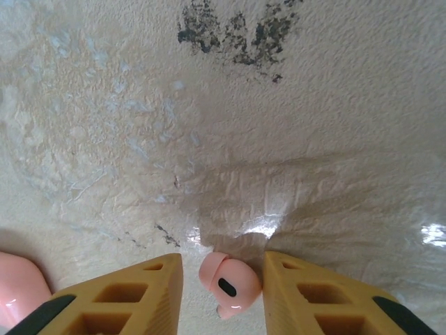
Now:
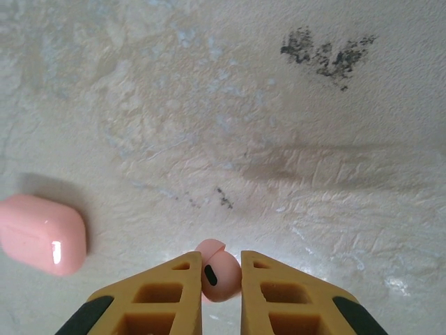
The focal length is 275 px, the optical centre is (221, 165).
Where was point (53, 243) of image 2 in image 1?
[3, 303]
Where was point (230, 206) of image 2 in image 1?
[177, 245]
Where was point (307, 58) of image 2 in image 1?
[216, 43]
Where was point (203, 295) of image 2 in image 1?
on the gripper
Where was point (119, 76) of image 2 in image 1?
[11, 106]
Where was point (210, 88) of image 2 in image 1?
[110, 107]
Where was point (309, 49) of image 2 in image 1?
[215, 29]
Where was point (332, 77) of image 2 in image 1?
[256, 65]
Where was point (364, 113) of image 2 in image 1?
[314, 110]
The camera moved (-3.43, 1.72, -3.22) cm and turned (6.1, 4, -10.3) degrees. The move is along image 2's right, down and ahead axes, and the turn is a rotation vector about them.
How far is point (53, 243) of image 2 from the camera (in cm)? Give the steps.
Same point in image 1: (3, 303)
Lens distortion: small
Corrected for the turn = (3, 303) rotated by (-6.1, -4, 10.3) degrees = (-71, 303)
Shift in x = -71 - 53 = -124 px
Pixels from centre = -71 - 221 = -292 px
Depth = (focal length · move right - pixels from centre · move ahead) / shift = (275 · (-3.43) - (-292) · (-3.22)) / (-124) = (-943.25 - 940.24) / (-124) = -1883.49 / (-124) = 15.2 cm
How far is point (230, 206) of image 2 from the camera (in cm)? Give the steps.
Same point in image 1: (177, 245)
Lens distortion: small
Corrected for the turn = (177, 245) rotated by (-6.1, -4, 10.3) degrees = (138, 268)
Shift in x = 138 - 230 = -92 px
Pixels from centre = 138 - 221 = -83 px
Depth = (focal length · move right - pixels from centre · move ahead) / shift = (275 · (-3.43) - (-83) · (-3.22)) / (-92) = (-943.25 - 267.26) / (-92) = -1210.51 / (-92) = 13.2 cm
